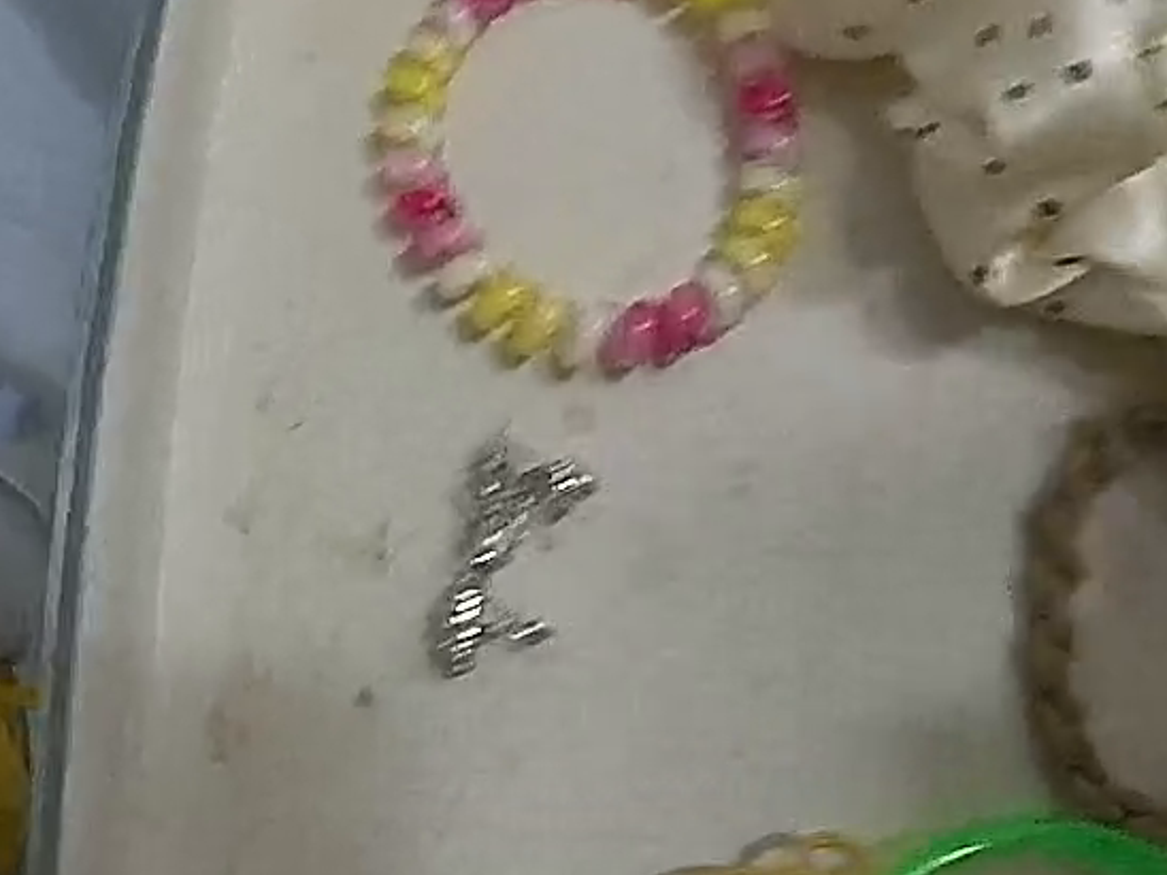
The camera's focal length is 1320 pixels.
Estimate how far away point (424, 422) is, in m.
0.18
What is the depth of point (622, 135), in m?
0.19
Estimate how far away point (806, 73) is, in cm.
18.9
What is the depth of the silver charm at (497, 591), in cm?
17.8
